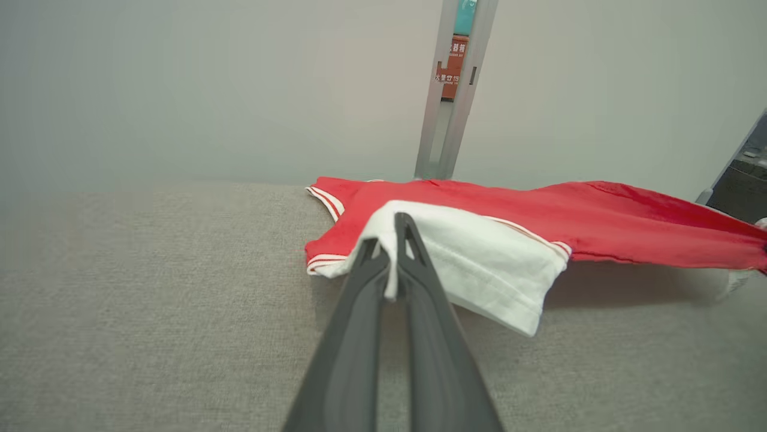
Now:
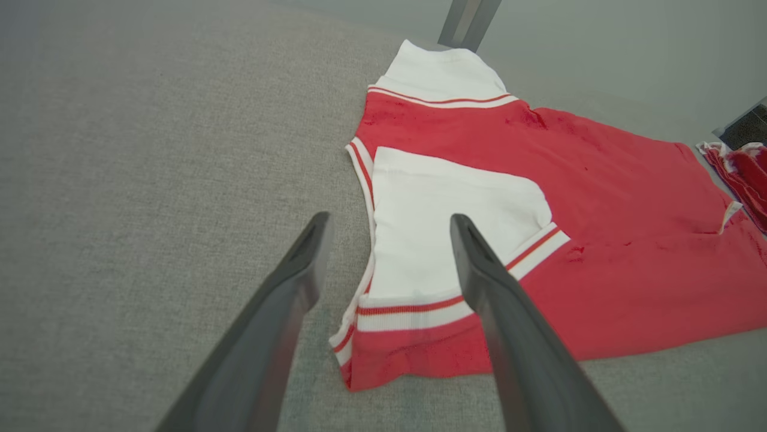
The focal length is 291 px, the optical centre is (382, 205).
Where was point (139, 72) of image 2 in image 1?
[83, 311]
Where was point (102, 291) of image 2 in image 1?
out of view
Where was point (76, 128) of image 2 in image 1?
out of view
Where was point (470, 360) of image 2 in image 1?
out of view
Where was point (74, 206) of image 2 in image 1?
out of view
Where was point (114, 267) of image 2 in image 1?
out of view
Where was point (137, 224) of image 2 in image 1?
out of view
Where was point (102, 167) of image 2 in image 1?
out of view
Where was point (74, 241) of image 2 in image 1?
out of view
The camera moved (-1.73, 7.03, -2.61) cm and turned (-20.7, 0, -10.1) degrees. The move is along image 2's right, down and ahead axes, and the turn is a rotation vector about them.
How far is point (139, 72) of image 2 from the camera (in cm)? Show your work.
In image 1: (83, 311)
Lens distortion: too large to triangulate
Estimated depth ≈ 22.0 cm
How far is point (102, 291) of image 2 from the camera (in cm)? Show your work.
In image 1: out of view, so can't triangulate
Estimated depth ≈ 14.0 cm
